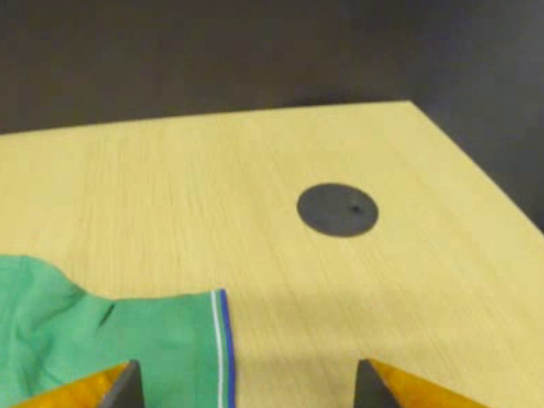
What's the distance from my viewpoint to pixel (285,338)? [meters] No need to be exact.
0.21
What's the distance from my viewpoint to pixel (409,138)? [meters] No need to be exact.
0.36
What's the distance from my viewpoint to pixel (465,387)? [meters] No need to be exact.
0.18
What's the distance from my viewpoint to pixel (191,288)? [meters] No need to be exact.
0.22
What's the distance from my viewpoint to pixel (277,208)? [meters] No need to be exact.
0.28
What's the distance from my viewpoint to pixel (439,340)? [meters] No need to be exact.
0.21
